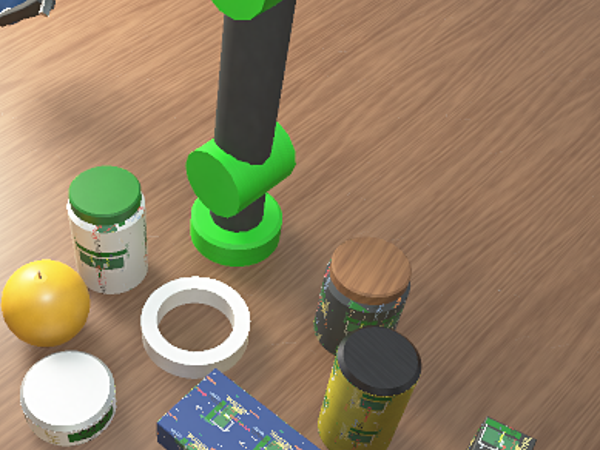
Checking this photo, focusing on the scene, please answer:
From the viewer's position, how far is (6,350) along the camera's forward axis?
2.420 ft

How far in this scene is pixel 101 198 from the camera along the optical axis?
0.73m

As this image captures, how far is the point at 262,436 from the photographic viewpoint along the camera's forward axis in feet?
2.20

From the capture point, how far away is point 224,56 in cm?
68.7

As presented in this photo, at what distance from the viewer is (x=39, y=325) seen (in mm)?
696

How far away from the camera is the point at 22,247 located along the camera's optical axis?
82.8cm

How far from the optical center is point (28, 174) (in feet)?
2.96

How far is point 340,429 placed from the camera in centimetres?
67.3

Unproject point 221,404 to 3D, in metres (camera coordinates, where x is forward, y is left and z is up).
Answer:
(0.686, 0.068, -0.157)

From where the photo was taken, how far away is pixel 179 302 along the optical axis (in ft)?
2.61
